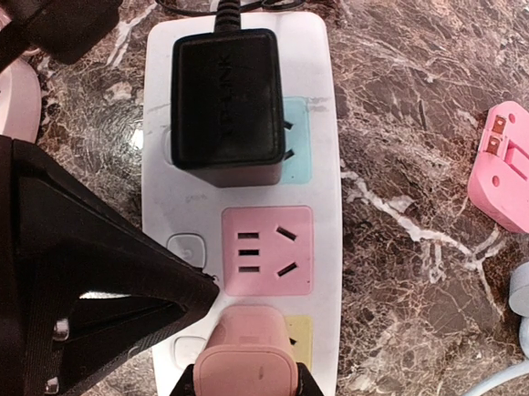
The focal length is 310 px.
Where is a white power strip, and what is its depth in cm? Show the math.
Location: (184, 208)
Edge pixels: (142, 208), (340, 208)
Apparent size = 340 - 142 = 198 px
Actual size ≈ 7.6 cm
Distance from the camera = focal length · actual size / apparent size = 310 · 7.6 / 198 = 11.9 cm
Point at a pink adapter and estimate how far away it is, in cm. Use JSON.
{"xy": [506, 179], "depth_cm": 12.1}
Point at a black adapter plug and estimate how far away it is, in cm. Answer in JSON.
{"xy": [227, 99], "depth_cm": 6.7}
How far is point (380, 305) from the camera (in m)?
0.142
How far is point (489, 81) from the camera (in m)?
0.135
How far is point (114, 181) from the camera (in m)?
0.150
